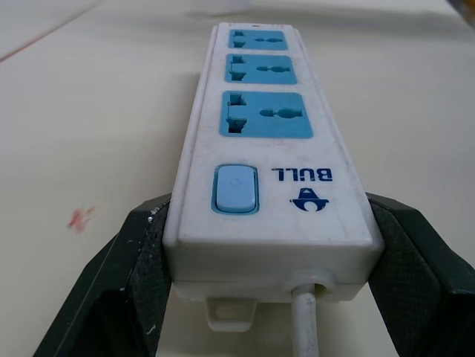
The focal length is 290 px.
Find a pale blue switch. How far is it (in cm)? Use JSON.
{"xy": [235, 189], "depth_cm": 8.4}
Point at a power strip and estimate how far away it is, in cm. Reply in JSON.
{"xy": [270, 186], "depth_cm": 8.7}
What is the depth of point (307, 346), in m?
0.07
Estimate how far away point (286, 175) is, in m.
0.09
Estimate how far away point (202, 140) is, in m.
0.10
